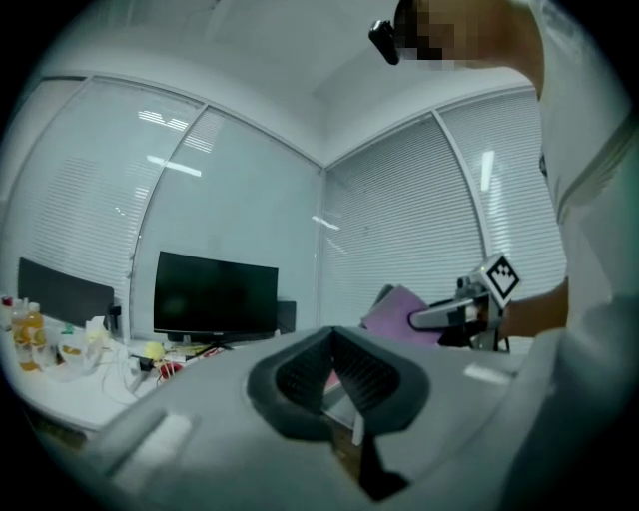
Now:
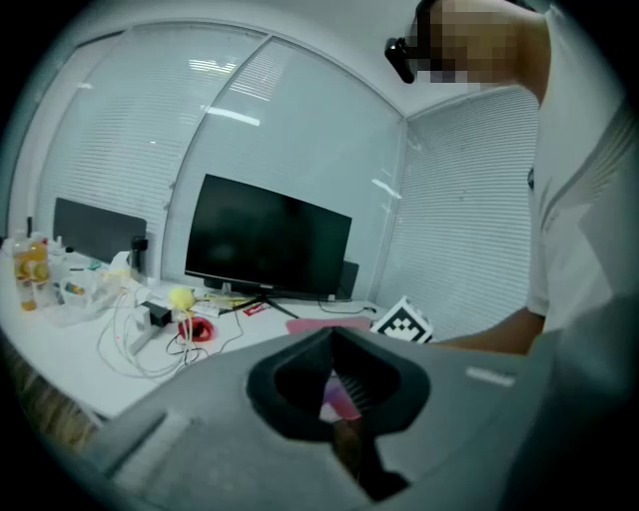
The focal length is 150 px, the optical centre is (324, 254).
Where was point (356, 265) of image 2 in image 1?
[294, 303]
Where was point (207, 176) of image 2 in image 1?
[161, 251]
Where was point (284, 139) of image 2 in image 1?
[219, 209]
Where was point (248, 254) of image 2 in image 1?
[200, 310]
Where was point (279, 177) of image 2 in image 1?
[217, 242]
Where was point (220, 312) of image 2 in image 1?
[186, 359]
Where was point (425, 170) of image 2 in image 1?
[340, 213]
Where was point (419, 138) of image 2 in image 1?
[339, 182]
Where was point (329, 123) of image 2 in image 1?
[256, 188]
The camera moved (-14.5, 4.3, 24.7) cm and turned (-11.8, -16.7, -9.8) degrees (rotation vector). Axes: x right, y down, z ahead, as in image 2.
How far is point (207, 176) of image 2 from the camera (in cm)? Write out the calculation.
Match in image 1: (161, 251)
Lens distortion: too large to triangulate
Depth by eye: about 44.4 cm
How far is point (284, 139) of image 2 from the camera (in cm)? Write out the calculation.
Match in image 1: (219, 209)
Lens distortion: too large to triangulate
Depth by eye: about 68.1 cm
